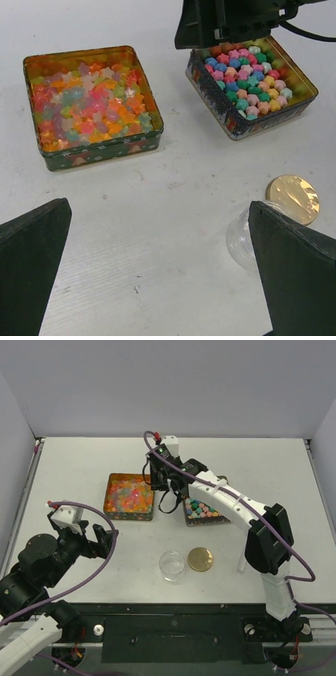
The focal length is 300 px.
distance gripper fingertips→the flat gold lid @ x=293, y=198, in centimetres? 36.8cm.
